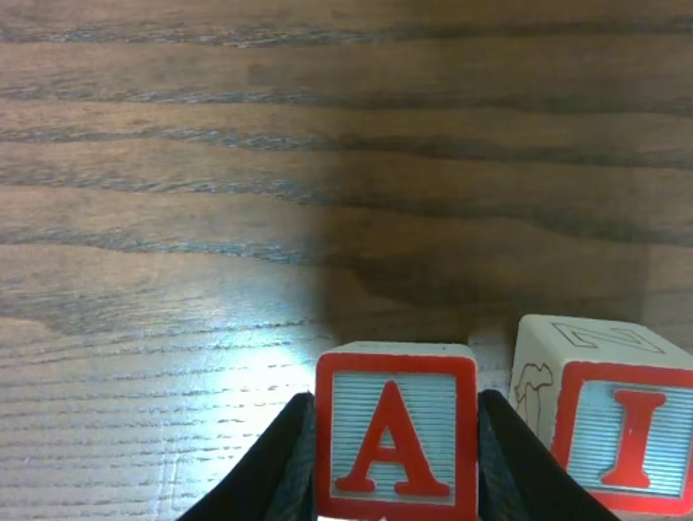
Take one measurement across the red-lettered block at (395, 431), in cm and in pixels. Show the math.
Actual size ≈ 2.8 cm
Endpoints: (318, 431), (476, 431)
Size in pixels = 476 − 318 = 158 px
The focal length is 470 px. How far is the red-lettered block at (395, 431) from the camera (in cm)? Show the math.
Depth = focal length × actual size / size in pixels = 470 × 2.8 / 158 = 8.3 cm
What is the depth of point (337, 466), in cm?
8.1
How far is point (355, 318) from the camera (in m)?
0.116
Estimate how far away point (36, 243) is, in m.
0.114
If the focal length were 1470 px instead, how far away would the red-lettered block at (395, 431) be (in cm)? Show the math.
Depth = focal length × actual size / size in pixels = 1470 × 2.8 / 158 = 26.1 cm
